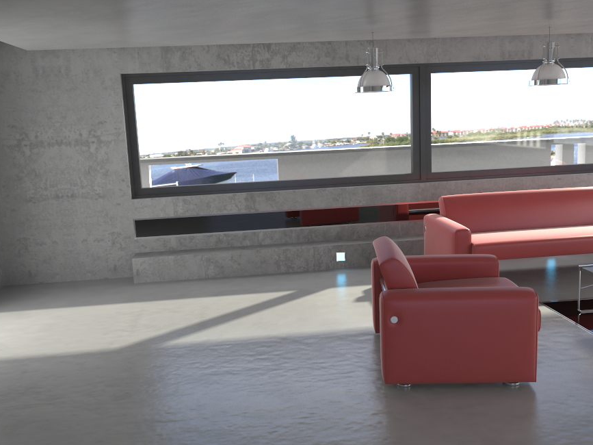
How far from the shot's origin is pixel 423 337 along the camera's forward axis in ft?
13.4

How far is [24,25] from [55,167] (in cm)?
289

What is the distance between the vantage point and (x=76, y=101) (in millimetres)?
7129

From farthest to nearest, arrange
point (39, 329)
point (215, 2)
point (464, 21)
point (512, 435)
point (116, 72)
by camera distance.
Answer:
1. point (116, 72)
2. point (39, 329)
3. point (464, 21)
4. point (215, 2)
5. point (512, 435)

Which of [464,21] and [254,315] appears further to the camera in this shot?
[254,315]

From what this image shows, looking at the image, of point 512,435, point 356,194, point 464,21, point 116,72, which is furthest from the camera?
point 356,194

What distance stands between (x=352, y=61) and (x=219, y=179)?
2196 mm

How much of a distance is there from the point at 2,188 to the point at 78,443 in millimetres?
4506

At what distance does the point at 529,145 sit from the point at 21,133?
20.9 feet

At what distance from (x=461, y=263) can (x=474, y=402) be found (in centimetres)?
134

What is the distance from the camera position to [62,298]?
22.1 ft

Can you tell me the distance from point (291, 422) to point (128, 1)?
2.84 m

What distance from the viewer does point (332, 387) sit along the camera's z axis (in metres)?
4.25

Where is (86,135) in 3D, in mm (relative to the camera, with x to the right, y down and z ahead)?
(-2496, -1037, 7205)

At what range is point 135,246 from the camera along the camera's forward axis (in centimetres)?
749

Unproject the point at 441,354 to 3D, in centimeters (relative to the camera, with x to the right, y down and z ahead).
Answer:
(97, 89, 408)

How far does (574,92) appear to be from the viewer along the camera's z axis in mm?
7941

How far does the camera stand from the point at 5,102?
704cm

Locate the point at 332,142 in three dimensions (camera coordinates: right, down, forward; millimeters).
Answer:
(461, -1021, 7692)

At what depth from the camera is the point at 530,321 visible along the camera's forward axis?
13.1 ft

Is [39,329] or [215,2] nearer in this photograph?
[215,2]

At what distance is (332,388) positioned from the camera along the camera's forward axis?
4230mm

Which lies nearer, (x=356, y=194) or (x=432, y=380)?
(x=432, y=380)
